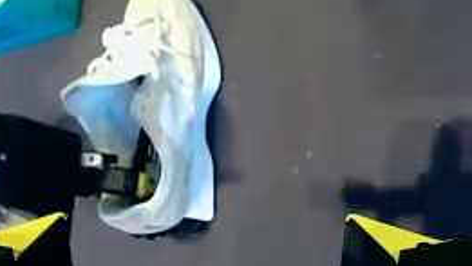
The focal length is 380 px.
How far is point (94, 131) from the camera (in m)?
0.373
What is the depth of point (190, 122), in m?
0.386
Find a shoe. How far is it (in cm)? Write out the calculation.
Position in the image: (169, 75)
Endpoints: (77, 120), (214, 97)
Size in pixels = sqrt((214 - 77)^2 + (120 - 97)^2) = 139 px
Real size ≈ 14.8 cm
Depth = focal length * real size / size in pixels = 380 * 14.8 / 139 = 40.5 cm
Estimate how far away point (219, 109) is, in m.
0.421
